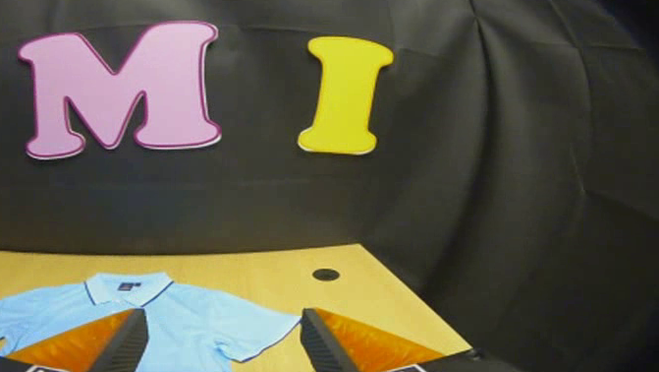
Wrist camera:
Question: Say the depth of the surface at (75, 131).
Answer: About 390 millimeters

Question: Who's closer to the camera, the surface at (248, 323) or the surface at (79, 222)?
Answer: The surface at (248, 323)

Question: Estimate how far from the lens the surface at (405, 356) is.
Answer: About 94 millimeters

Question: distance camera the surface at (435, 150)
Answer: About 723 millimeters

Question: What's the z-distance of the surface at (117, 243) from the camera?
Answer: About 537 millimeters

